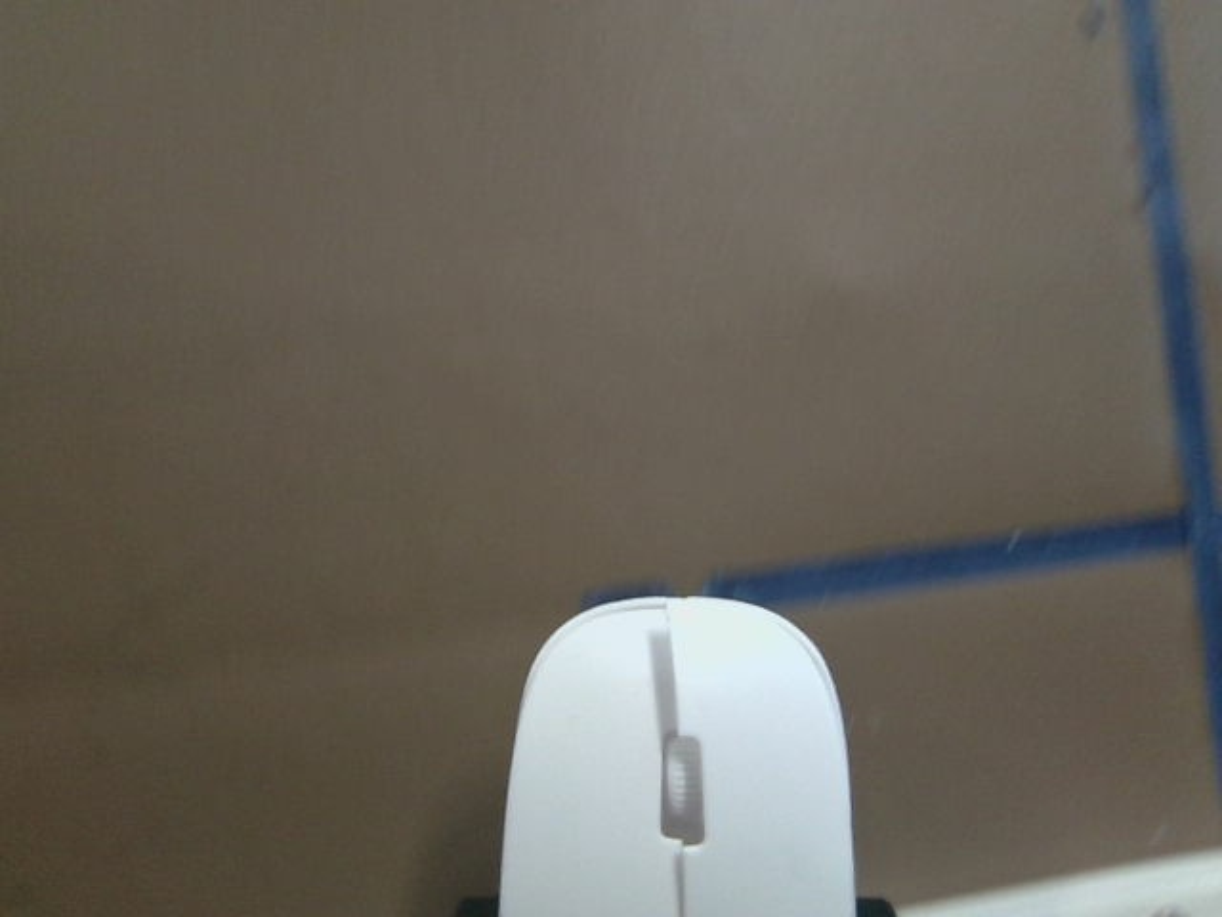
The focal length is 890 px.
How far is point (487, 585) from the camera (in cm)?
21.2
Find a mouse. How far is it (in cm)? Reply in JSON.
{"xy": [617, 746], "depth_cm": 14.3}
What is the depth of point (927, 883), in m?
0.217
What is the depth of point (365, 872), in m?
0.205
